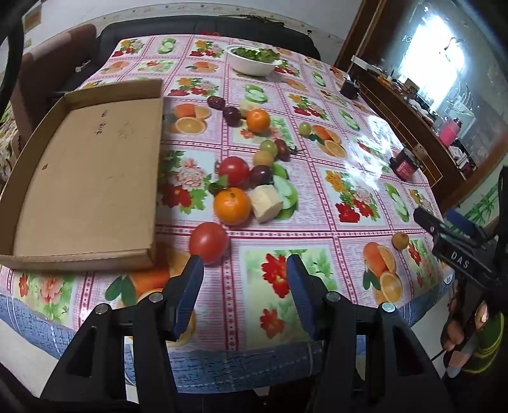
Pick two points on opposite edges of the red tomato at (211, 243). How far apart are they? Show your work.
Actual size ≈ 3.0 cm
Endpoints: (193, 230), (224, 253)
Apparent size = √((224 − 193)² + (253 − 230)²) = 39 px
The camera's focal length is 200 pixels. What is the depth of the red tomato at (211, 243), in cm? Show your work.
Distance = focal length × actual size ÷ apparent size = 200 × 3.0 ÷ 39 = 15.4 cm
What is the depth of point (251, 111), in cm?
25.9
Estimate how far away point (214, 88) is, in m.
0.334
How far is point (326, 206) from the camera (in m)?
0.230
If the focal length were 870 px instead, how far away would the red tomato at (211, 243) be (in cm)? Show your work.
Distance = focal length × actual size ÷ apparent size = 870 × 3.0 ÷ 39 = 66.9 cm
